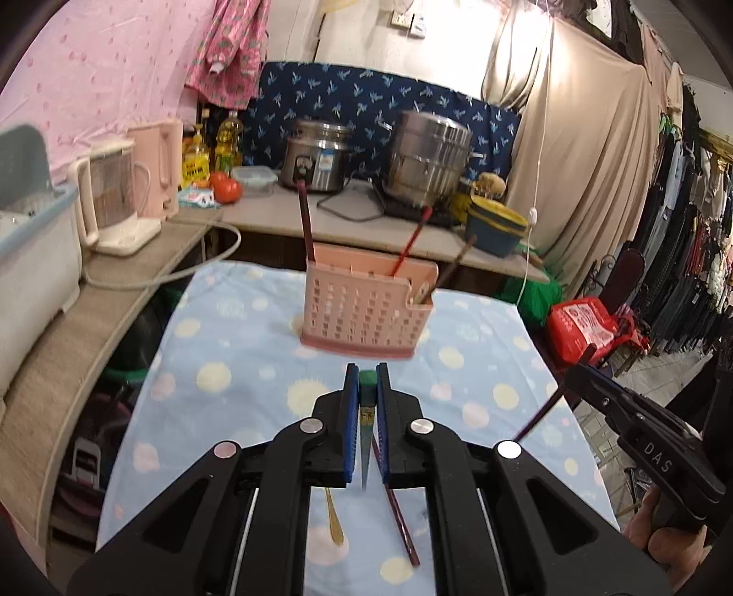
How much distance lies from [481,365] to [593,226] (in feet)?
3.873

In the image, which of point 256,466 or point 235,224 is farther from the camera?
point 235,224

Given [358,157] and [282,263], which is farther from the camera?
[358,157]

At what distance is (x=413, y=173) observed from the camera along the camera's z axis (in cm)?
84.3

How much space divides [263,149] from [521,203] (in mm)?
1214

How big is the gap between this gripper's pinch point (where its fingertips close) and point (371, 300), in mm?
255

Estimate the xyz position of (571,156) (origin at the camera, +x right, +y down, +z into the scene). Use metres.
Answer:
(0.939, -0.648, 0.915)

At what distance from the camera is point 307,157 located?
2.799 ft

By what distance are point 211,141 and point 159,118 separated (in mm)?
253

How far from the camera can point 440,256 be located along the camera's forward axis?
30.55 inches

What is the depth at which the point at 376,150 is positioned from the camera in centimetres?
114.0

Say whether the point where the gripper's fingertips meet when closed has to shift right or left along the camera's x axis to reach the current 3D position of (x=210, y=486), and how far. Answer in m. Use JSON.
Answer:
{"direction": "left", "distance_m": 0.034}

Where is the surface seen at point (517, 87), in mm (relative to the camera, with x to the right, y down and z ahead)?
(697, -971, 893)

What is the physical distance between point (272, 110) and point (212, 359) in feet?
3.609

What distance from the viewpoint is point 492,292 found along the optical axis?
40.35 inches

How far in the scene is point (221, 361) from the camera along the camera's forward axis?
368 mm

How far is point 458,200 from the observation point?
105.3 centimetres

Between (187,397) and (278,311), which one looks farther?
(278,311)

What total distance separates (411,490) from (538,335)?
104.2 cm

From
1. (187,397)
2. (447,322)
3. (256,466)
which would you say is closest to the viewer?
(256,466)

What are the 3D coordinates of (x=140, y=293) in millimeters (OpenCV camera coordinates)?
(-362, -6, 345)

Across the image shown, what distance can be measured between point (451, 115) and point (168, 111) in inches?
46.08

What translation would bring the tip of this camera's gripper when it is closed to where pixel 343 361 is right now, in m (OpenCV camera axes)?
(-0.036, 0.063, 0.291)

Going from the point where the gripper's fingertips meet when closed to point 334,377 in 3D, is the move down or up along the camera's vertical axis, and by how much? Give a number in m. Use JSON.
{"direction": "down", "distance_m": 0.081}

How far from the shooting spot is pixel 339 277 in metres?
0.363

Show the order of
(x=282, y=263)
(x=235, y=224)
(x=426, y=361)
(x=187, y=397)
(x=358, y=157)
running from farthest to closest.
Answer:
(x=358, y=157) → (x=282, y=263) → (x=235, y=224) → (x=426, y=361) → (x=187, y=397)

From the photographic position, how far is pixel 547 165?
981 mm
